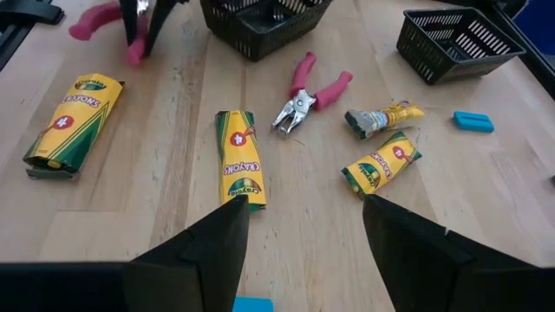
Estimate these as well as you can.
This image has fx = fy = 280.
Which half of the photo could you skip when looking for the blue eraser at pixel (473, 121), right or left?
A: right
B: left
B
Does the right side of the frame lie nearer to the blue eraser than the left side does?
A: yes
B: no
A
